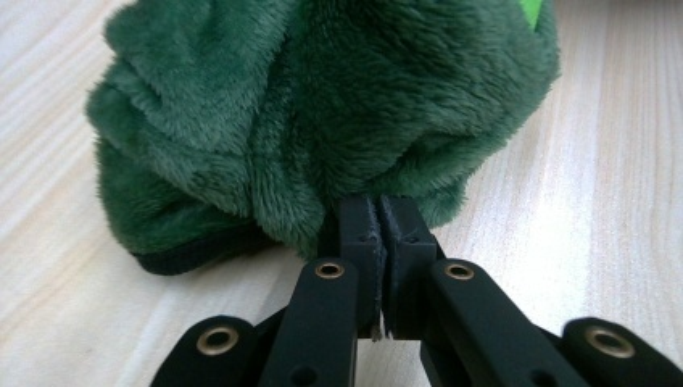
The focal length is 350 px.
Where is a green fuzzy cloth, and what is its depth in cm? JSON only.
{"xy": [276, 107], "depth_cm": 8.9}
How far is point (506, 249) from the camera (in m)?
0.12
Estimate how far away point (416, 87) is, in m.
0.09
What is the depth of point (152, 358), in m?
0.10
